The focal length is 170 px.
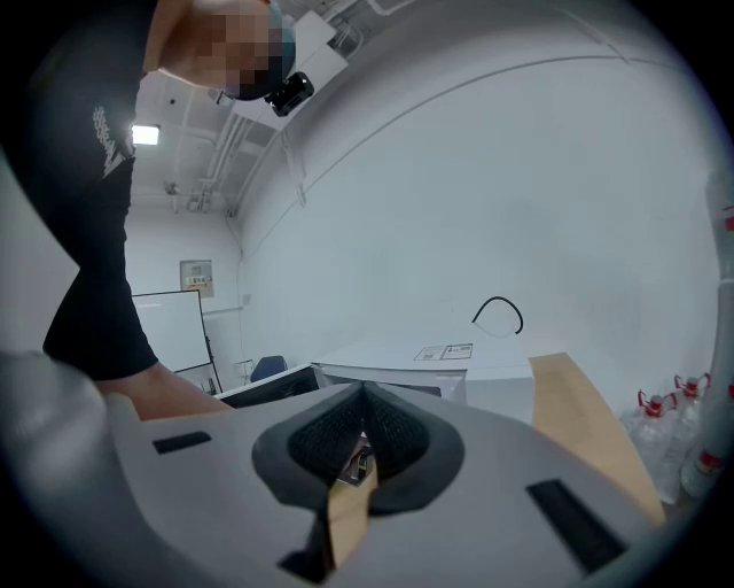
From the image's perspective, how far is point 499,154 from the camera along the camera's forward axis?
49.7cm

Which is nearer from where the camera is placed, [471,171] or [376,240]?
[471,171]

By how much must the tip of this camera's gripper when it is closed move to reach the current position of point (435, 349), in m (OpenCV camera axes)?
(0.134, 0.050, 0.193)

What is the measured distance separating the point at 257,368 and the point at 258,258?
1201 mm

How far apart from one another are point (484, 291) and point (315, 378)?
2.198 ft

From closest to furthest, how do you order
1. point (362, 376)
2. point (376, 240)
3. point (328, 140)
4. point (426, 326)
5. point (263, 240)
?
point (362, 376) → point (426, 326) → point (376, 240) → point (328, 140) → point (263, 240)

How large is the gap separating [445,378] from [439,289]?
568mm

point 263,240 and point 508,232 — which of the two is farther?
point 263,240

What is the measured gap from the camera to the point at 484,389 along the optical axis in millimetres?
163

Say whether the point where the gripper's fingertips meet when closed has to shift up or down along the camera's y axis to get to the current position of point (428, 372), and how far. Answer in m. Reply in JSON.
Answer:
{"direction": "down", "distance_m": 0.059}

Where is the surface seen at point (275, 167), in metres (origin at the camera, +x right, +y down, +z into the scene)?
(-0.989, -1.391, 1.519)

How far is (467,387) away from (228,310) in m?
2.775

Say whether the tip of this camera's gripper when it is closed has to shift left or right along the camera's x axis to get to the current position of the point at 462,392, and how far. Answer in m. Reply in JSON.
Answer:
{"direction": "right", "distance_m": 0.135}

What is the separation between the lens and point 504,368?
0.552ft

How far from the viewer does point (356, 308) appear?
1.004 m

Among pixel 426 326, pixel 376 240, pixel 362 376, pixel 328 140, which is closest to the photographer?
pixel 362 376

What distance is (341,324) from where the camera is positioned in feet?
3.568

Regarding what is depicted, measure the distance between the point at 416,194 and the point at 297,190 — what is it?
1.030 m

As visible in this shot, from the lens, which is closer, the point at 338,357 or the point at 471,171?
the point at 338,357

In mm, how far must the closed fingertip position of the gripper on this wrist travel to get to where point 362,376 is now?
224

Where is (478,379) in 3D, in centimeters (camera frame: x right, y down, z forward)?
(12.9, 9.8, 16.6)

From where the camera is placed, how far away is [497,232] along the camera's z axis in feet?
1.847

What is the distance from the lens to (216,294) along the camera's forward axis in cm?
195.7

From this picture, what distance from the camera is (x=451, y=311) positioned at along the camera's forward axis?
27.57 inches

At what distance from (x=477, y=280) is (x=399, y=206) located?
1.655 ft

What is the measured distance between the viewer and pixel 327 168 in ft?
3.528

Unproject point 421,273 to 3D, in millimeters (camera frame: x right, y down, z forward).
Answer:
(251, -93, 765)
